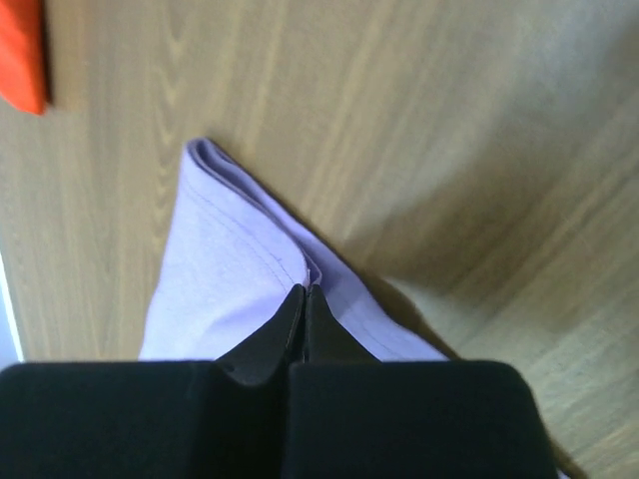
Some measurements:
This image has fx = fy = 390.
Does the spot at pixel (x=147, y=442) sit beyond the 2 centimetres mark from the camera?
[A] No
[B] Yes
B
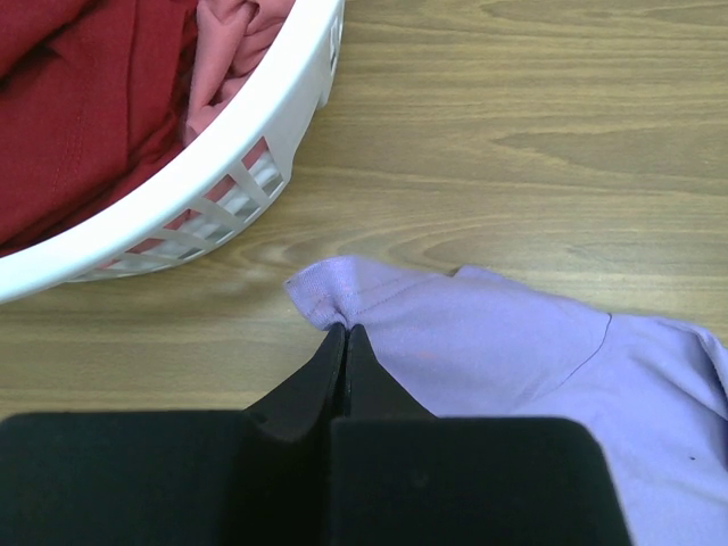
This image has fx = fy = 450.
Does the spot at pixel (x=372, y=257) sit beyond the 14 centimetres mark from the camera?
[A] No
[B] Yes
B
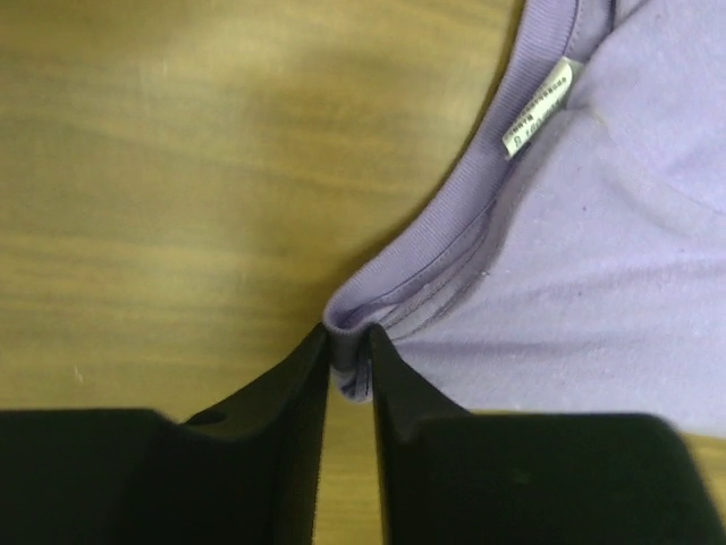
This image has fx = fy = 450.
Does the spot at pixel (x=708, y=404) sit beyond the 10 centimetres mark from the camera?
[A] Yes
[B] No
A
